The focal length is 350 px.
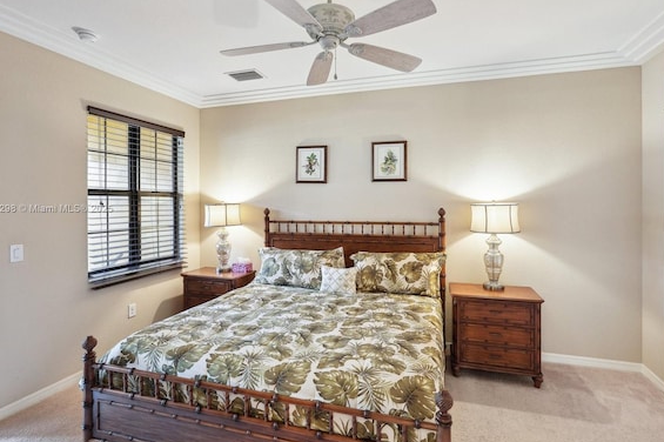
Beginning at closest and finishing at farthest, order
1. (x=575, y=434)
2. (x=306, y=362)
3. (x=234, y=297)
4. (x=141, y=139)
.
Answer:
(x=306, y=362)
(x=575, y=434)
(x=234, y=297)
(x=141, y=139)

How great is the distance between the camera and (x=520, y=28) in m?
2.59

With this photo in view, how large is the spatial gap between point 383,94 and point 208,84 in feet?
6.33

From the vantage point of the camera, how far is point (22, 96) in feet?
8.52

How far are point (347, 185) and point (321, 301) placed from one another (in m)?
1.46

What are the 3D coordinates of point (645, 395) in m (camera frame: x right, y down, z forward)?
(2.43, 1.35, 2.73)

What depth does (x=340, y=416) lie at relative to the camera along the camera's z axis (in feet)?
5.45

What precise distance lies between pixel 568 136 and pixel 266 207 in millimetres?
3192

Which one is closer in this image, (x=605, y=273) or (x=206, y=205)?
(x=605, y=273)

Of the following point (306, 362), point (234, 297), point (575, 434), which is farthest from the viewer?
point (234, 297)

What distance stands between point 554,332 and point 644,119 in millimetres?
2046

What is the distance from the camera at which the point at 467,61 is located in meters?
3.21

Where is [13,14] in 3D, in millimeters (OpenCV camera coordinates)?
(-2182, -1416, 2411)

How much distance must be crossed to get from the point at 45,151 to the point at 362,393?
9.60 ft

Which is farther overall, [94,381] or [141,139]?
[141,139]

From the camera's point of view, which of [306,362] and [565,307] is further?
[565,307]

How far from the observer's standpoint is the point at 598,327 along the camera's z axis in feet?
10.4

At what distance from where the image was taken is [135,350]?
80.6 inches

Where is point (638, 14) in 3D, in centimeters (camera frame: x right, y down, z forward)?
(215, -145, 239)

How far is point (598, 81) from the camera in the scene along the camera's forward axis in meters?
3.10

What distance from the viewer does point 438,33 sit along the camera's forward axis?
2.68 m

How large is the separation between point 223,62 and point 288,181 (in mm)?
1404

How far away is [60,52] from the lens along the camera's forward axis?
2.82 metres
